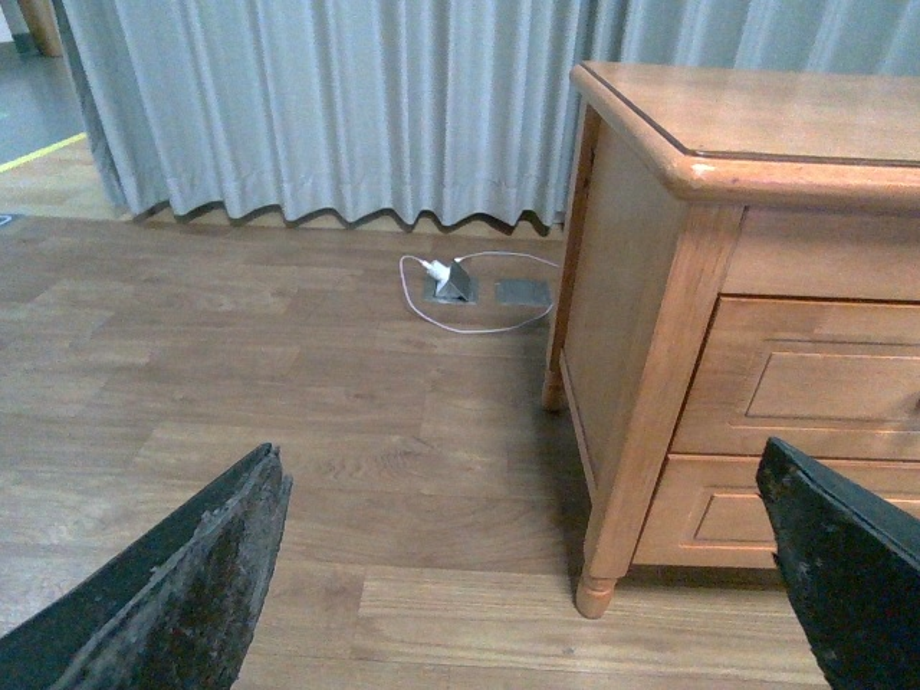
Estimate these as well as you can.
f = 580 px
**Question:** What's the distance from the claw tips to the light-brown wooden drawer at pixel (791, 252)?
a: 20.2 inches
b: 13.9 inches
**Answer:** b

